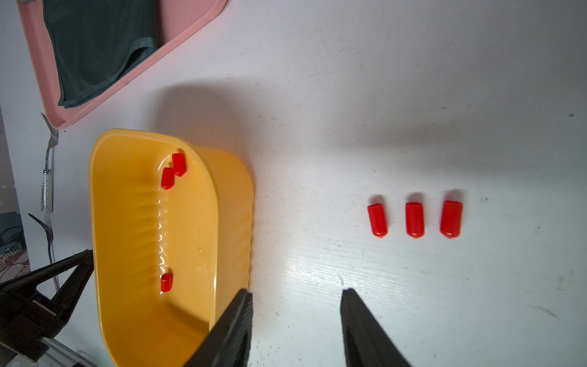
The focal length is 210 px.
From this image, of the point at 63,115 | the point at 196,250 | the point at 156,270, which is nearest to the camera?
the point at 196,250

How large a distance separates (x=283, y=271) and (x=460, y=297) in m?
0.142

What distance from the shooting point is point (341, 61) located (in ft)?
0.531

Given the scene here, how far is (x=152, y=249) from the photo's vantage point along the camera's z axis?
0.258 metres

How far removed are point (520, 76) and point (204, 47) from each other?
253mm

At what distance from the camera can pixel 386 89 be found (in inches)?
6.00

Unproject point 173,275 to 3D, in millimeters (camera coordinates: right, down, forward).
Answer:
(-153, 112, 263)

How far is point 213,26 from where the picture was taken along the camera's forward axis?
0.203 meters

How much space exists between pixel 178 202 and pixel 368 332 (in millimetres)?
242

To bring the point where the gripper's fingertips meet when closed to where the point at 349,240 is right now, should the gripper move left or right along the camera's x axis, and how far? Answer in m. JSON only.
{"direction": "right", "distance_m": 0.047}

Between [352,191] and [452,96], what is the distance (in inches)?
3.56

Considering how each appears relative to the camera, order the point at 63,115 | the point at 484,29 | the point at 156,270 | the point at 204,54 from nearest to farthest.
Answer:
the point at 484,29 < the point at 204,54 < the point at 156,270 < the point at 63,115

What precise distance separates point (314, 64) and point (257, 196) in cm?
12.2

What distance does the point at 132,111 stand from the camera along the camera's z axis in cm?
26.4

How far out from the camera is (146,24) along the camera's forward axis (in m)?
0.214

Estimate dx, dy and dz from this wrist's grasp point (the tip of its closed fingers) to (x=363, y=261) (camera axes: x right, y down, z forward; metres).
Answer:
(0.058, 0.011, 0.078)

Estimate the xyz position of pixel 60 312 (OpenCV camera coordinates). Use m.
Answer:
(-0.245, 0.128, 0.217)

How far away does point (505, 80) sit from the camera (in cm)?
12.7

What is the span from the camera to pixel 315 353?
0.658 ft

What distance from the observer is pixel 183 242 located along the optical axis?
25.1cm

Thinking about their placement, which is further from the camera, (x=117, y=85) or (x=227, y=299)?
(x=117, y=85)

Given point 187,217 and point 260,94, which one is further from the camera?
point 187,217

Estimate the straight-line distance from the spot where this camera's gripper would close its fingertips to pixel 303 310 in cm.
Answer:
12.5

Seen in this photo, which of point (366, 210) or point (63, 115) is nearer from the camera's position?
point (366, 210)

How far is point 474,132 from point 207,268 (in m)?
0.273

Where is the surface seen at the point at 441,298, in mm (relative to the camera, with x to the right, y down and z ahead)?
(111, 81, 154)

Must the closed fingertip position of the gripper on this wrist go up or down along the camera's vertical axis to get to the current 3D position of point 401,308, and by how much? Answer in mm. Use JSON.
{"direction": "down", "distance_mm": 44}
